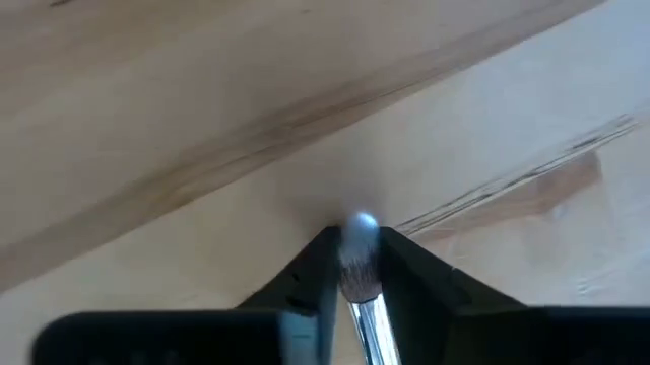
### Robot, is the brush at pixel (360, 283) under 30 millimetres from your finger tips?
yes

